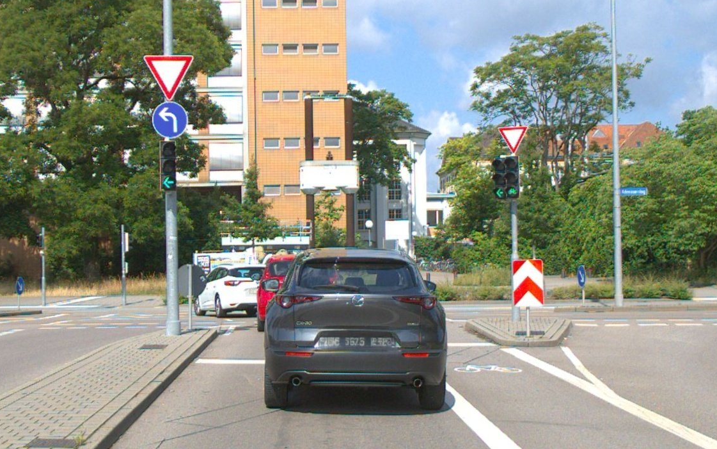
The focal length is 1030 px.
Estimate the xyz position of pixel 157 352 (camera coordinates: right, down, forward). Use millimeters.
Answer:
(-2815, 1699, 14290)

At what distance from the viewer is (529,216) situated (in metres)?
43.0

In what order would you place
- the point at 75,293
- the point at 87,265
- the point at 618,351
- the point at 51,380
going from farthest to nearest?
the point at 87,265 > the point at 75,293 > the point at 618,351 > the point at 51,380

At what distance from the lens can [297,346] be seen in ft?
30.4

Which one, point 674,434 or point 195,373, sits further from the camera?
point 195,373

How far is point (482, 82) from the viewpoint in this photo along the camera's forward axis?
243ft

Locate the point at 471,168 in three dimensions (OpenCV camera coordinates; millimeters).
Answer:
(8708, -4116, 80065)

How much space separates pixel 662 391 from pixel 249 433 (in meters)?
5.36

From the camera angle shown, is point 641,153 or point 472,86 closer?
point 641,153

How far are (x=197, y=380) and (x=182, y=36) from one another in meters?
49.7

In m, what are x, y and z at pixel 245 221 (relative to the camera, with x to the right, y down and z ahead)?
(-4.94, -0.14, 45.00)

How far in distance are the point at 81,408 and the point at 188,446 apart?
5.25 feet

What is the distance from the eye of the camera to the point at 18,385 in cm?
1173

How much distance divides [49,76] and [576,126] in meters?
37.4

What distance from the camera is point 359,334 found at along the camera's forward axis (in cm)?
947

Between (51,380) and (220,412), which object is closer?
(220,412)

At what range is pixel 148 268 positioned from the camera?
6491 cm

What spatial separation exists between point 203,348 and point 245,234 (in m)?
29.6

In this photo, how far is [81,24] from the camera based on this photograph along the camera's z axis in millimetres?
54878

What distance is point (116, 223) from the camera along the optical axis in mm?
55733

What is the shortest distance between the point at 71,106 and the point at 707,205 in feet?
125

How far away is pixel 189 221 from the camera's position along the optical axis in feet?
189

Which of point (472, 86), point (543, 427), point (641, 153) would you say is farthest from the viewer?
point (472, 86)
